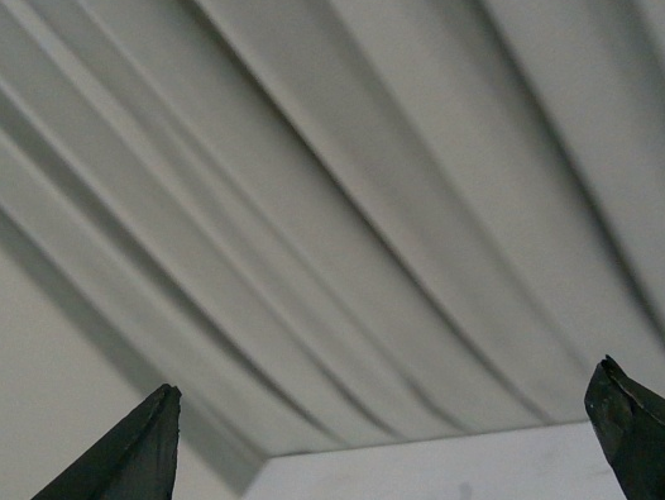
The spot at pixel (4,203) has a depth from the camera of 27 in.
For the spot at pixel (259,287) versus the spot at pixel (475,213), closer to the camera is the spot at pixel (475,213).
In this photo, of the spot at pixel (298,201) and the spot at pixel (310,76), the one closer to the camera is the spot at pixel (310,76).
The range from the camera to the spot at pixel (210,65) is 16 in.
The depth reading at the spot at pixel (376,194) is 17 in.
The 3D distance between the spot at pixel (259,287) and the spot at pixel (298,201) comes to 5 in.
